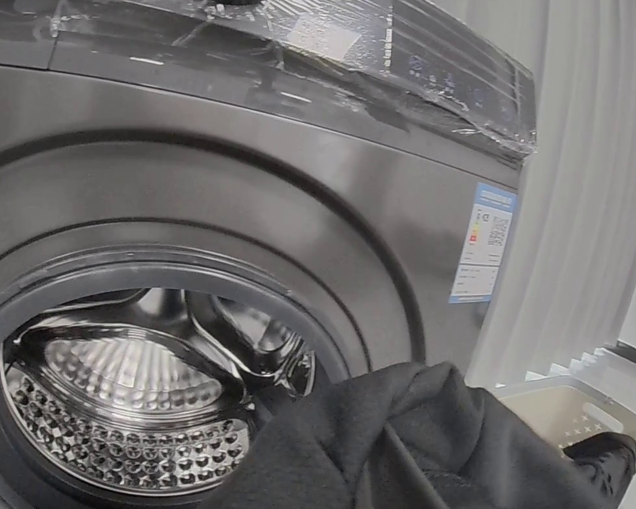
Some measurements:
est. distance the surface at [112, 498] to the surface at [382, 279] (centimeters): 36.6
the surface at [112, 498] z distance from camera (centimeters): 28.5
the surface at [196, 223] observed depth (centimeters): 19.6
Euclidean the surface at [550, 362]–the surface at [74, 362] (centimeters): 171.4
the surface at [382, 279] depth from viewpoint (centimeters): 25.5
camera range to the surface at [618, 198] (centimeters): 121.4
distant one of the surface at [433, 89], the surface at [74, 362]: surface at [74, 362]
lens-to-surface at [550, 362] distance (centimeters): 132.1
